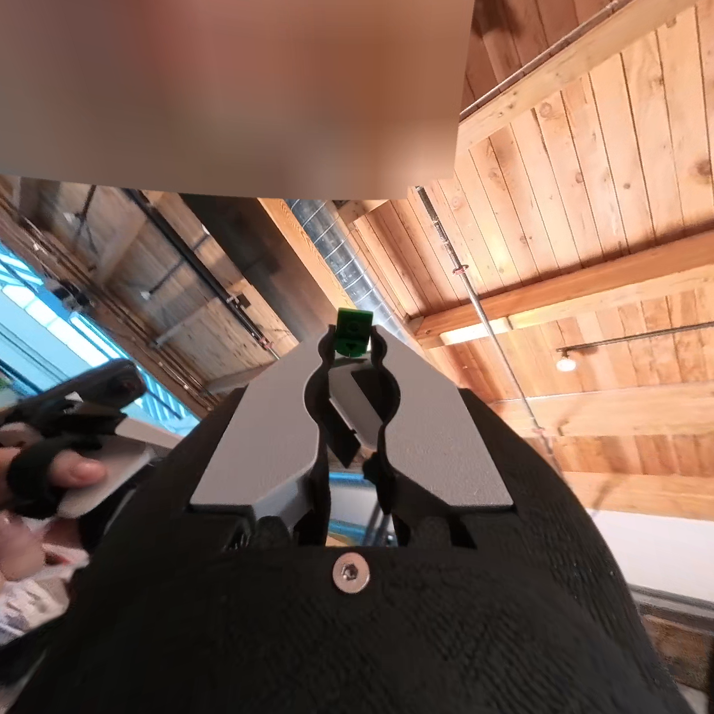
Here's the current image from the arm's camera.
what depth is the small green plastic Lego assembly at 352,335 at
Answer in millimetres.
144

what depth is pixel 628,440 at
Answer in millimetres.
3034

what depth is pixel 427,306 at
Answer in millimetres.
2992

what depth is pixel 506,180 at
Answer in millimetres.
2091

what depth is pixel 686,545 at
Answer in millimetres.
2770

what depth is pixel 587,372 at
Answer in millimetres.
2753

